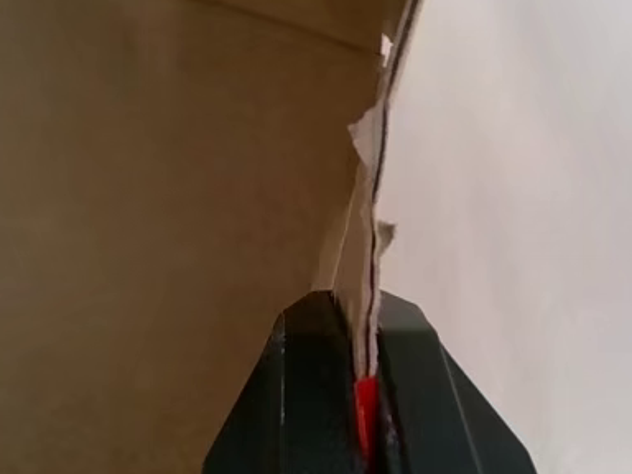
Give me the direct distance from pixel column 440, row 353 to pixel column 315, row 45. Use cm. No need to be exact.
9 centimeters.
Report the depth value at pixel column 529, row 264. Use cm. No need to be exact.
17 centimeters.
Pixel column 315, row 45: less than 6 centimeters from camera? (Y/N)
N.
